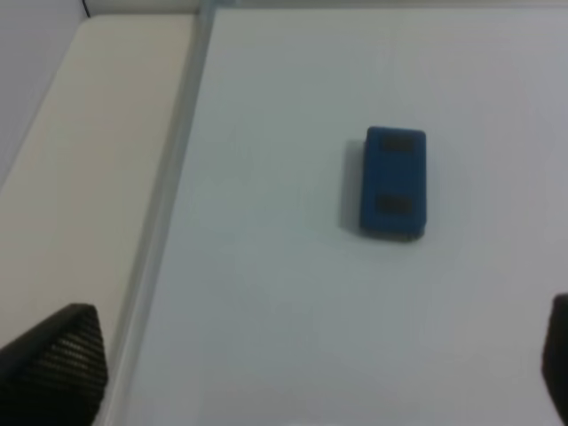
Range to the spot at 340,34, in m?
0.587 m.
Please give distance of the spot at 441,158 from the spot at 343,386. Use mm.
224 mm.
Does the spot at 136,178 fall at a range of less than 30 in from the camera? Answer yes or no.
Yes.
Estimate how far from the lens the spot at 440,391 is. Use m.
0.353 m.
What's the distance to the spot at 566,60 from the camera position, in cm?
54.8 cm.
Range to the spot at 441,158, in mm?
476 mm.
